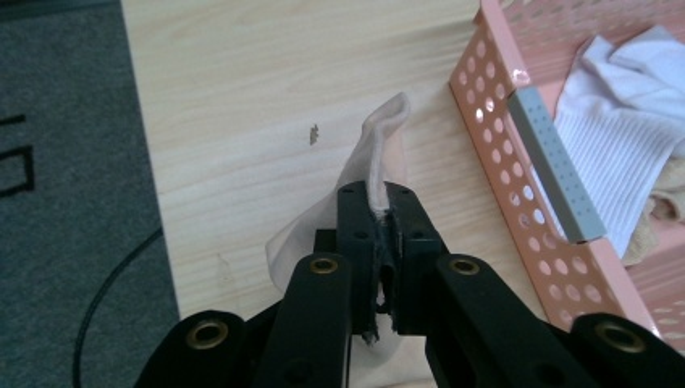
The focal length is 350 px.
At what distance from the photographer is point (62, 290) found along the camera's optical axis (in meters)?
0.814

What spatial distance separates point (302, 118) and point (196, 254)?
4.59 inches

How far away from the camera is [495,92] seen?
210 millimetres

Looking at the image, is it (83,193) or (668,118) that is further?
(83,193)

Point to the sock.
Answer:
(372,167)

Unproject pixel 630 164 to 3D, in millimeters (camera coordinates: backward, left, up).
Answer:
(-234, -194, 20)

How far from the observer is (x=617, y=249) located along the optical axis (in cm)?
21.3

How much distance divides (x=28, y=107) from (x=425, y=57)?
1.124m

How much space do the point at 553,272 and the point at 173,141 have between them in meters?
0.257

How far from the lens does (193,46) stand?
0.262 m

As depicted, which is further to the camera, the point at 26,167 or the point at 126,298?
the point at 26,167

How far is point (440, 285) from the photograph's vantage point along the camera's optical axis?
0.235 ft

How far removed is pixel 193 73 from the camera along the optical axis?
0.255m

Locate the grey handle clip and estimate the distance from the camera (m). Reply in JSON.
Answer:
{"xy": [556, 167], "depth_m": 0.164}

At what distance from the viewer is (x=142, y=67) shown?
0.835 ft

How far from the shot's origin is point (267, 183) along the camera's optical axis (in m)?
0.238

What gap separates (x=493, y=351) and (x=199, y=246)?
0.206m

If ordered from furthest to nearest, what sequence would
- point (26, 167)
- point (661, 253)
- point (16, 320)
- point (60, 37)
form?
point (60, 37) → point (26, 167) → point (16, 320) → point (661, 253)

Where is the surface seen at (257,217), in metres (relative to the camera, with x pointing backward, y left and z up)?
(-0.231, 0.056, -0.015)
